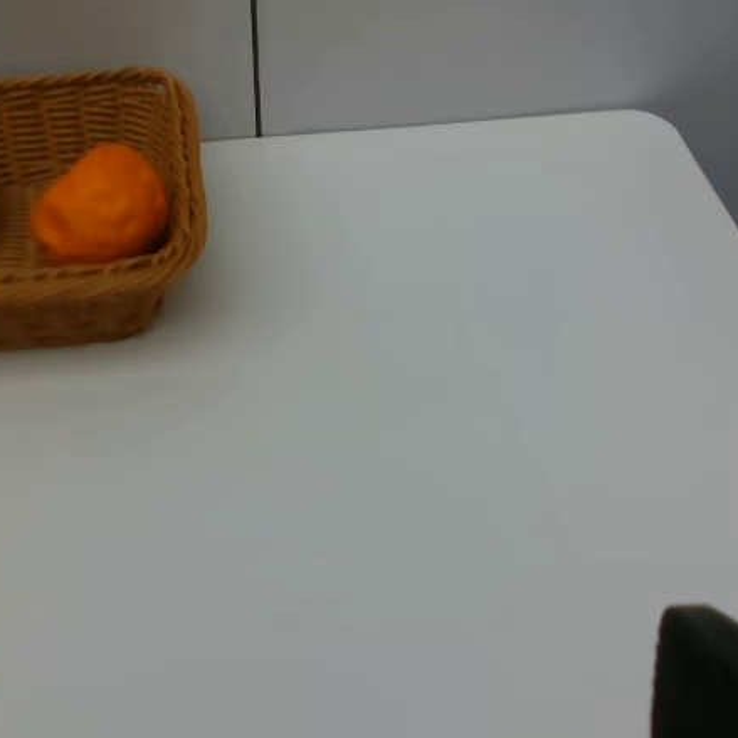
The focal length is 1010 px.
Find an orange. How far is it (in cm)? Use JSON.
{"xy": [101, 214], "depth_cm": 51.4}
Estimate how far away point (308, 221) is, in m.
0.63
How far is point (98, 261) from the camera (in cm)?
52.5
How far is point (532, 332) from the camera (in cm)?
55.6
